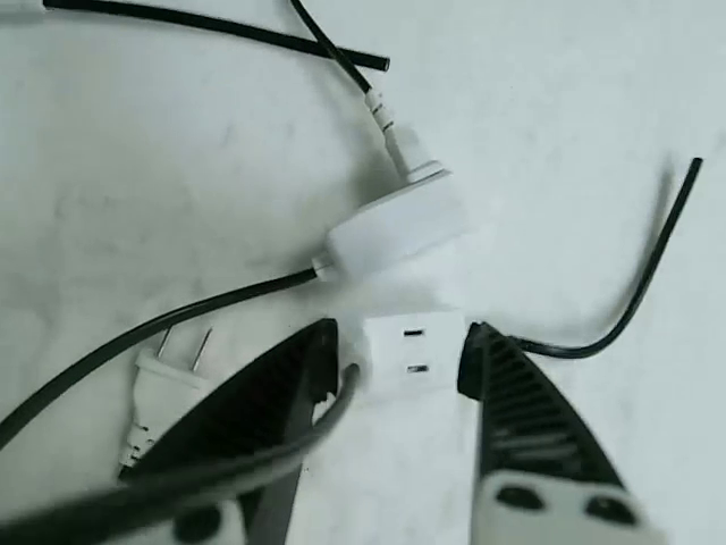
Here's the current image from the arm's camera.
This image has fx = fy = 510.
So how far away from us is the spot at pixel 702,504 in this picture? 194 mm
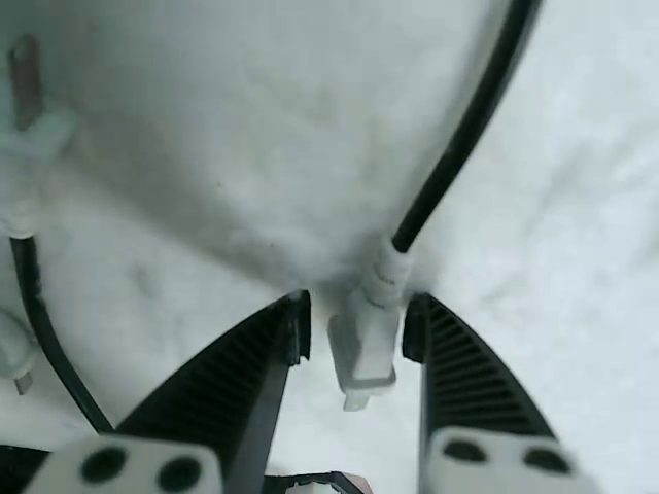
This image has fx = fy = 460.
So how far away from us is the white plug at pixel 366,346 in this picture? 110 mm
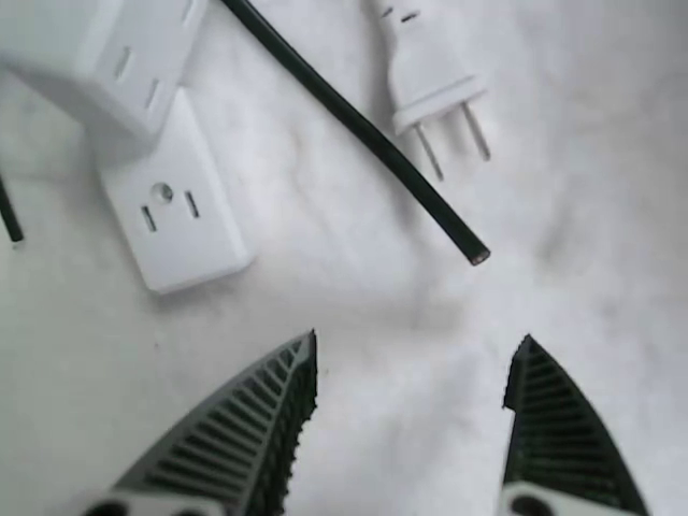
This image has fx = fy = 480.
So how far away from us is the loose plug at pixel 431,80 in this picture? 119 mm
